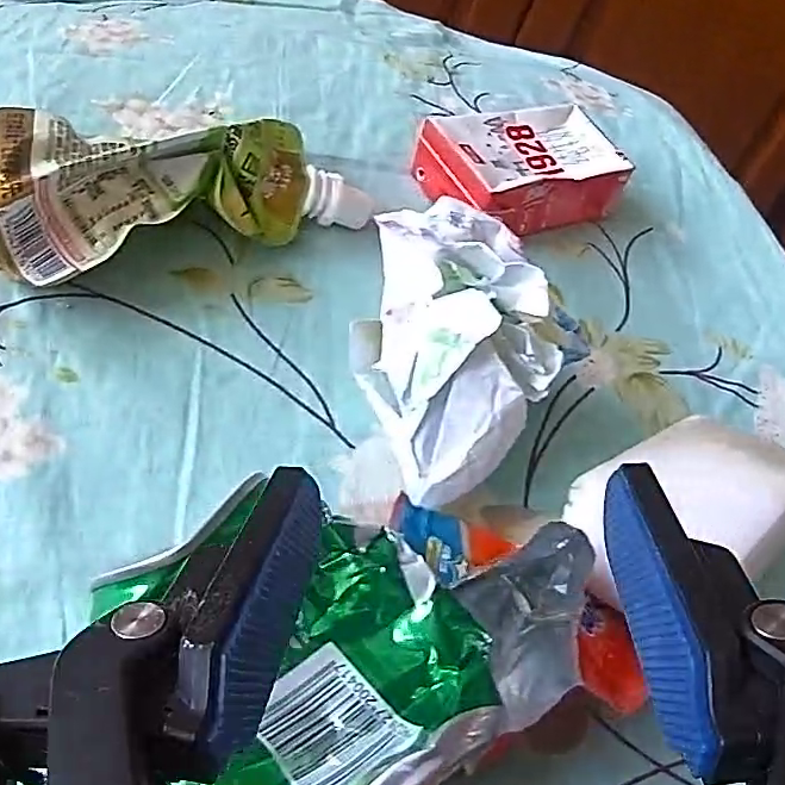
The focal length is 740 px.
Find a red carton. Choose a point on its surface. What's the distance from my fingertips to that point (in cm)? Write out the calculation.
Where the fingertips would meet: pixel (453, 488), depth ≈ 13.1 cm
Red carton: pixel (519, 163), depth ≈ 29.9 cm
Forward = object depth - fingertip depth = 29.9 - 13.1 = 16.8 cm
Right of the fingertips ≈ 2.7 cm
Down from the fingertips ≈ -9.0 cm
Total distance = √(forward² + right² + down²) = √(16.8² + 2.7² + (-9.0)²) = 19.2 cm
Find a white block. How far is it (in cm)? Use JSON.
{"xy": [712, 486], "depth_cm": 19.0}
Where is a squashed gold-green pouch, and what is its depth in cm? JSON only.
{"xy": [132, 193], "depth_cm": 21.9}
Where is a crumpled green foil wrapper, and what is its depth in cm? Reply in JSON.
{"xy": [361, 686], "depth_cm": 13.8}
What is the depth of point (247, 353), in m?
0.22
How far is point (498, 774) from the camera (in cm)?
15.5
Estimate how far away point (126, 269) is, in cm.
22.6
